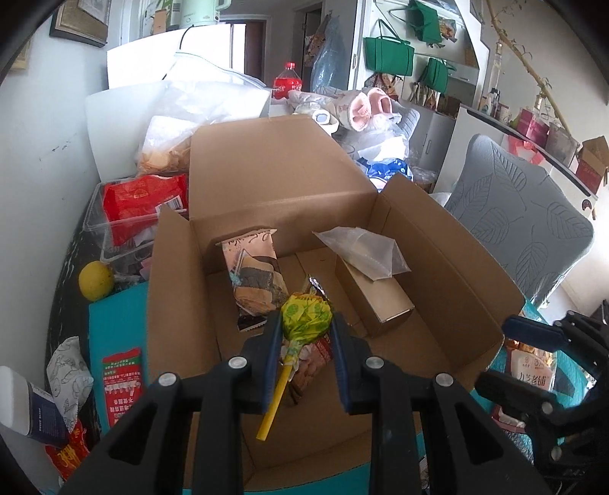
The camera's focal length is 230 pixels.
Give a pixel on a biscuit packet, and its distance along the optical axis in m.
[253, 278], 0.234 m

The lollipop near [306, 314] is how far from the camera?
0.108 m.

